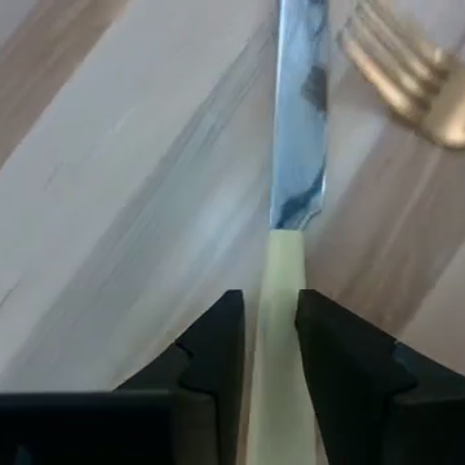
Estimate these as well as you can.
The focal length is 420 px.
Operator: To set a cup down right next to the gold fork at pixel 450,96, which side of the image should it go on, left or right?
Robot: right
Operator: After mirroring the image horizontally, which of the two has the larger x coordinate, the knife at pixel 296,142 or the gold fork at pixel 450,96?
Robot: the knife
